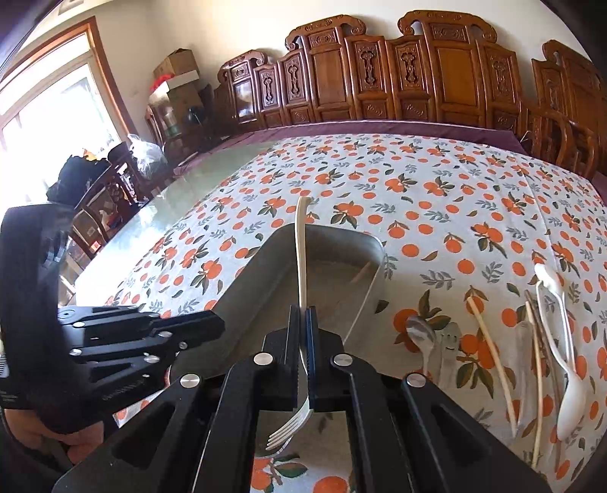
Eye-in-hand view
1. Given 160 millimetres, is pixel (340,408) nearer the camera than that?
yes
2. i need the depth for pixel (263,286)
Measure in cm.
about 25.3 centimetres
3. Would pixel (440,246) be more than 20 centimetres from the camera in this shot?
yes
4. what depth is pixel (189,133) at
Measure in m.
about 1.502 metres
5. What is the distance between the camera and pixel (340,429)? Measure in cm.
about 14.5 centimetres
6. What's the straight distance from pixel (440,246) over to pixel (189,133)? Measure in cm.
about 189.4 centimetres
